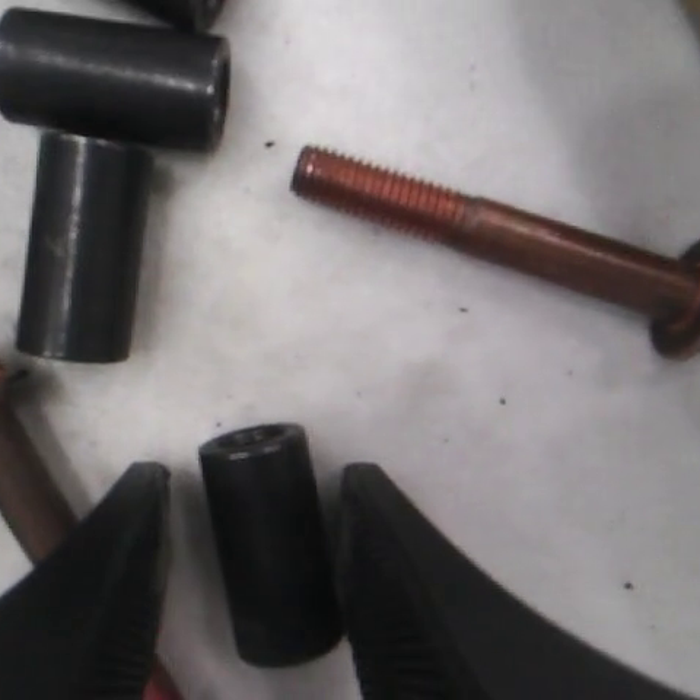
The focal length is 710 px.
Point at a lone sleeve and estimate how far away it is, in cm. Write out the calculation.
Pixel: (270, 543)
Opposite edges: (248, 427), (296, 663)
Apparent size = sqrt((296 - 248)**2 + (663 - 427)**2) = 241 px
Real size ~ 3.7 cm
Depth = focal length * real size / apparent size = 710 * 3.7 / 241 = 10.9 cm
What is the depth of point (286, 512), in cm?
11.0
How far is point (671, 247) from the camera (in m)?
0.122
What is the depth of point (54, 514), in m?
0.117
